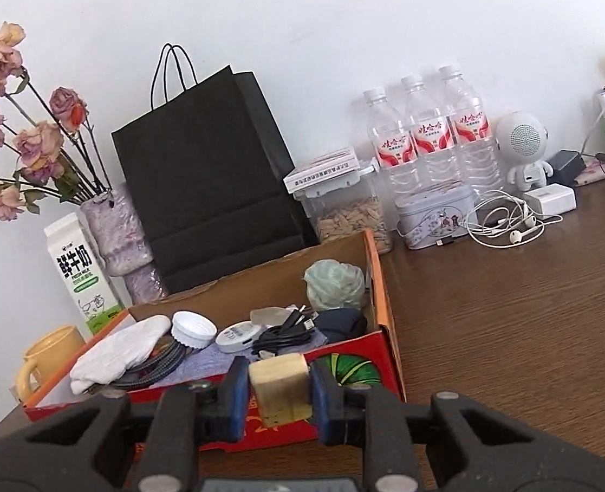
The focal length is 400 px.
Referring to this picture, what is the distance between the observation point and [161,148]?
59.5 centimetres

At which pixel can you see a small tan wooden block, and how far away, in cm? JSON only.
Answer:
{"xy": [280, 388], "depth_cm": 12.4}

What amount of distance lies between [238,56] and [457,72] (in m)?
0.36

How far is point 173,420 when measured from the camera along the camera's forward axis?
0.244 ft

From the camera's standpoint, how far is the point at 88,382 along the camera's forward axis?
12.00 inches

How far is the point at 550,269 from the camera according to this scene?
343 millimetres

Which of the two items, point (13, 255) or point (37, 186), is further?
point (13, 255)

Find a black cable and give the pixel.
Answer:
[285, 334]

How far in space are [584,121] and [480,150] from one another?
0.23 metres

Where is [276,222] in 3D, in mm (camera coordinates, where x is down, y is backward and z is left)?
(-33, -585, 38)

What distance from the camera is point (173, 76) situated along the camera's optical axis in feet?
2.13

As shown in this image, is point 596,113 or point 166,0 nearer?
point 596,113

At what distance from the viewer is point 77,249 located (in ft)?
2.06

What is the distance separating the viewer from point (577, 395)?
0.19 meters

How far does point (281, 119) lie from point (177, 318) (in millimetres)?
420

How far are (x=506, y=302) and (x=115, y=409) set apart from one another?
33.4cm

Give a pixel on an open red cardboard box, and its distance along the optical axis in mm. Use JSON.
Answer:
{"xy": [380, 310], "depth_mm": 241}

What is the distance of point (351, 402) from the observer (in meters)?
0.10

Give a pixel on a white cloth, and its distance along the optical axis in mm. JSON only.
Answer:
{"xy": [117, 353], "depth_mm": 326}

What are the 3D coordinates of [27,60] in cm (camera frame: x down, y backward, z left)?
(-44.4, -69.9, 62.4)

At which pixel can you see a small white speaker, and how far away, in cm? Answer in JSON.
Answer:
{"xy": [524, 147], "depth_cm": 52.1}

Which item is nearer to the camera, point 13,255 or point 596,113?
point 596,113

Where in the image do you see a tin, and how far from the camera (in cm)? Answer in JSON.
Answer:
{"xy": [434, 212], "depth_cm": 51.3}
